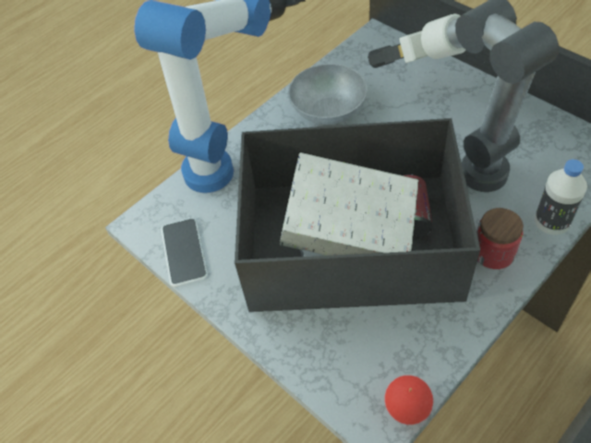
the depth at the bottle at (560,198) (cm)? ~117 cm.
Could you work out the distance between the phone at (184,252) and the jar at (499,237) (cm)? ~60 cm.
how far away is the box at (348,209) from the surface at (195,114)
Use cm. ~35 cm.
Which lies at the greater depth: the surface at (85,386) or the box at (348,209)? The surface at (85,386).
